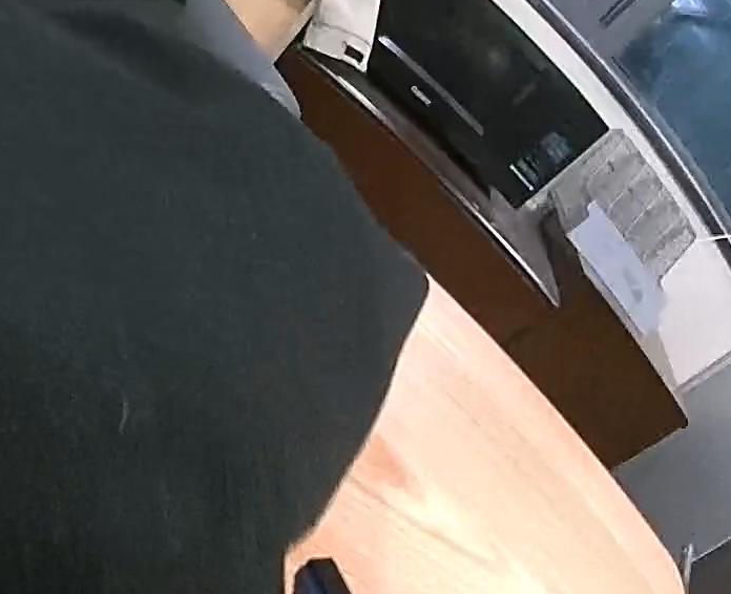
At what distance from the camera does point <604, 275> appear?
Around 150.4 centimeters.
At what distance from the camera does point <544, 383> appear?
Around 152.8 centimeters.
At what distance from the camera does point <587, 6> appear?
Around 151.3 centimeters.
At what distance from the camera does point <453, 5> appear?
Around 120.1 centimeters.
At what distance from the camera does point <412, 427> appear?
Around 28.5 centimeters.
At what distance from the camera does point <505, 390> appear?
Around 38.5 centimeters.
